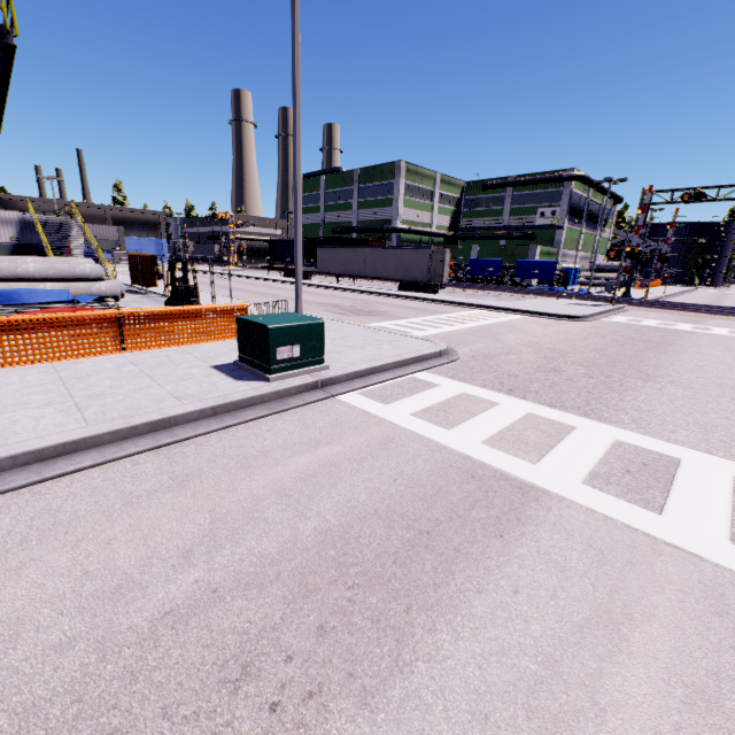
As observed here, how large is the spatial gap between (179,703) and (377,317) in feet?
52.5

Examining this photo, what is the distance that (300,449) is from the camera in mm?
5234

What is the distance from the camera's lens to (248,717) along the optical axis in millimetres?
2184

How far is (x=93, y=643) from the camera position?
2553 mm

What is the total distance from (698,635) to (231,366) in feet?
25.8

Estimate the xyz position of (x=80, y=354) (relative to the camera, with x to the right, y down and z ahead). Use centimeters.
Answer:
(-637, -29, 816)

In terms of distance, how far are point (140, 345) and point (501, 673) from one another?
9.51 metres

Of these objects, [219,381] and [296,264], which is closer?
[219,381]

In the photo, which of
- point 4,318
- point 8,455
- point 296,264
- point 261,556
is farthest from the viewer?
point 296,264

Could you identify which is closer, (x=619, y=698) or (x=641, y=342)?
(x=619, y=698)

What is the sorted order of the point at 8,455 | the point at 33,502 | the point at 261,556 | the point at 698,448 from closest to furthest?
the point at 261,556, the point at 33,502, the point at 8,455, the point at 698,448

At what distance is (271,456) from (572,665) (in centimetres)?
378

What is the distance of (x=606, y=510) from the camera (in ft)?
13.8

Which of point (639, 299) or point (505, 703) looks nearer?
point (505, 703)

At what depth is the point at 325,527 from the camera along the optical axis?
3.74 m

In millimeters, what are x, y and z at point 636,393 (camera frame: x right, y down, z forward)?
(6057, 581, 8266)

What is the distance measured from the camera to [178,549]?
11.1 feet

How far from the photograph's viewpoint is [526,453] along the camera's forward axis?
541 cm

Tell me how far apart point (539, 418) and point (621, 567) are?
3.48 metres

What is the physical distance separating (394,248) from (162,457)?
29255mm

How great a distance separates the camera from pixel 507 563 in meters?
3.39

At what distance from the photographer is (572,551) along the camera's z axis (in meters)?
3.56

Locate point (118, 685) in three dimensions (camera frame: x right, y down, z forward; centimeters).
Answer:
(-157, 200, 232)
